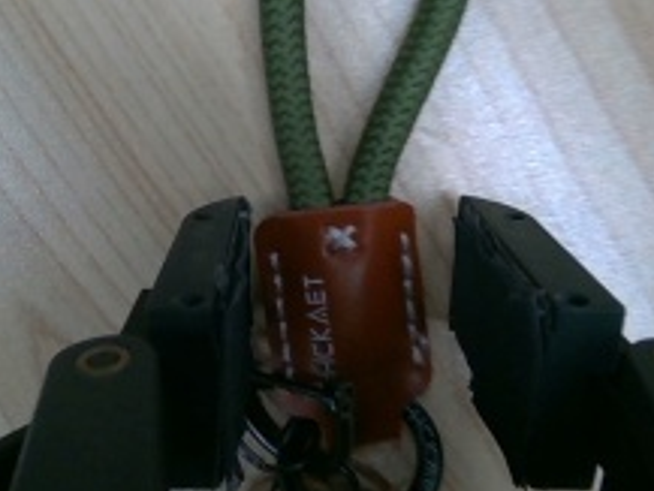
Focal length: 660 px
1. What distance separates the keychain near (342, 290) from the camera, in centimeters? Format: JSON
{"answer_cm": 8.6}
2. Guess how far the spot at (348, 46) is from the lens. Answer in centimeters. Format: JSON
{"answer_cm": 10.7}
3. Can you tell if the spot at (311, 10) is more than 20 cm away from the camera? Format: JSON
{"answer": false}
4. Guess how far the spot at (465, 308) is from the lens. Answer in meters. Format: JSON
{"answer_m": 0.089}
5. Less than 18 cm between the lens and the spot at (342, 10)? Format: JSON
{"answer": true}
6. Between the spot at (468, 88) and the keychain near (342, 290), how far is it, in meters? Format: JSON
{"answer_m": 0.044}
